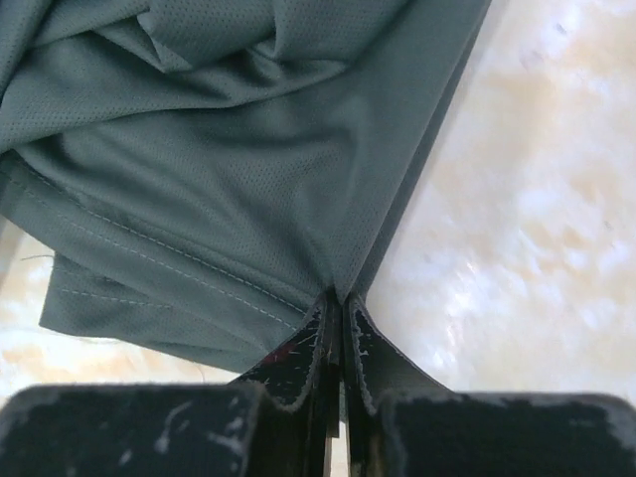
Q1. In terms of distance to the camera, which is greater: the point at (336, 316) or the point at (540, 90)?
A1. point at (540, 90)

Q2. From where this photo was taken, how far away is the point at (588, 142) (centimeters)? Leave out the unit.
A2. 14.4

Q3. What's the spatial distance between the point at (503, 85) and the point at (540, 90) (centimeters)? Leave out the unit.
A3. 1.3

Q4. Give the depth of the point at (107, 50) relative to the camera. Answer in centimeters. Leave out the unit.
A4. 14.3

